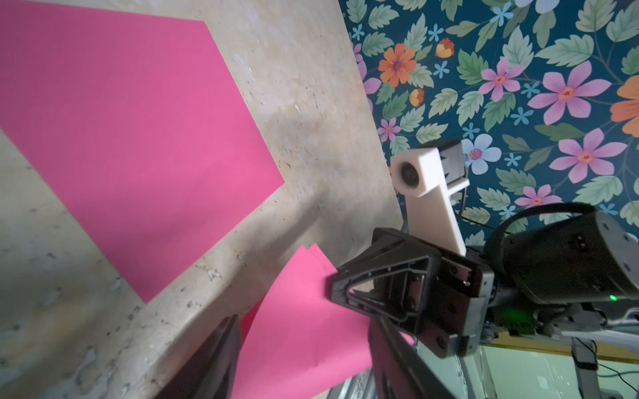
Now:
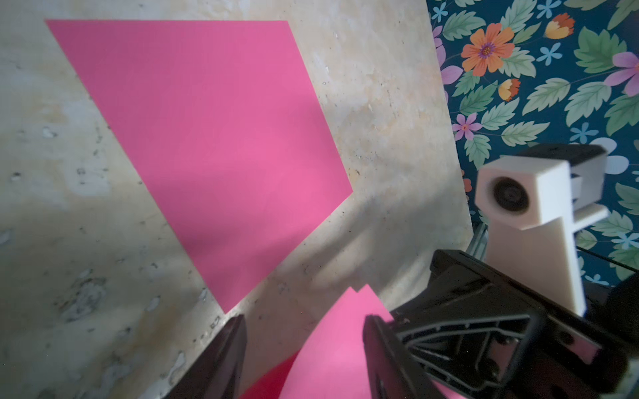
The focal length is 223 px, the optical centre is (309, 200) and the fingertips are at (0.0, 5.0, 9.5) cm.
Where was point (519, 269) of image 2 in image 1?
[423, 230]
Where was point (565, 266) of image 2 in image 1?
[448, 221]
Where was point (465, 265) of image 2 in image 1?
[392, 234]
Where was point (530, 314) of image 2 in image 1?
[429, 255]
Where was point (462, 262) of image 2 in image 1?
[390, 232]
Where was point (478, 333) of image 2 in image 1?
[399, 276]
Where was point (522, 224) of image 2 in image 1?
[418, 193]
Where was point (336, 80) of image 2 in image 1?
[260, 80]
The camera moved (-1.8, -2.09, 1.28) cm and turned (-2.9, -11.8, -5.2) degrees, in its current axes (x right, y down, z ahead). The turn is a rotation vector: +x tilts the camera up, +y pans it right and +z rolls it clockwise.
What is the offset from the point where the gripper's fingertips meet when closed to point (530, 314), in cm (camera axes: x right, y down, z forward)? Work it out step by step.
In image 1: (429, 255)
Lens distortion: small
Corrected for the turn = (429, 255) rotated by (2.9, 11.8, 5.2) degrees = (488, 265)
Disparity in y = 265 - 314 = -49 px
Pixels from centre = 265 - 200 = 65 px
Depth = (focal length * move down - pixels from centre * move ahead) / disparity = (223 * (-2.09) - 65 * 1.28) / (-49) = (-466.07 - 83.2) / (-49) = -549.27 / (-49) = 11.2 cm
Right of the camera ≈ 11.2 cm
Down from the camera ≈ 5.4 cm
From the fingertips = (right, down, depth) - fingertips = (11.2, 5.4, 11.2) - (0.0, 5.0, 9.5) = (11.2, 0.4, 1.7) cm
Would the fingertips close on that exact spot? no
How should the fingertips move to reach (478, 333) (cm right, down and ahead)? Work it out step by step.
In image 1: (399, 276)
Lens distortion: small
Corrected for the turn = (399, 276) rotated by (2.9, 11.8, 5.2) degrees = (448, 282)
Disparity in y = 282 - 333 = -51 px
Pixels from centre = 282 - 200 = 82 px
Depth = (focal length * move down - pixels from centre * move ahead) / disparity = (223 * (-2.09) - 82 * 1.28) / (-51) = (-466.07 - 104.96) / (-51) = -571.03 / (-51) = 11.2 cm
Right of the camera ≈ 8.6 cm
Down from the camera ≈ 6.3 cm
From the fingertips = (right, down, depth) - fingertips = (8.6, 6.3, 11.2) - (0.0, 5.0, 9.5) = (8.6, 1.3, 1.7) cm
Would the fingertips close on that exact spot? no
